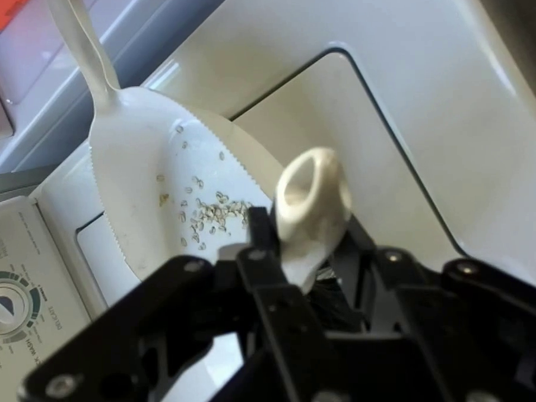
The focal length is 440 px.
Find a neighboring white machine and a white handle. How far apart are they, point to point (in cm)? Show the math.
Neighboring white machine: at (356, 64), depth ≈ 32.2 cm
White handle: at (314, 203), depth ≈ 14.6 cm
Difference in the image plane ≈ 12.0 cm
Depth difference = 32.2 - 14.6 = 17.6 cm
Total distance = √(difference in the image plane² + depth difference²) = √(12.0² + 17.6²) = 21.3 cm
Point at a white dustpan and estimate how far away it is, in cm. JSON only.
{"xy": [180, 190], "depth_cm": 45.3}
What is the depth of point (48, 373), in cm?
8.3
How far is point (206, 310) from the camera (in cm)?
11.8
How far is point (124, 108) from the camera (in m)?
0.389
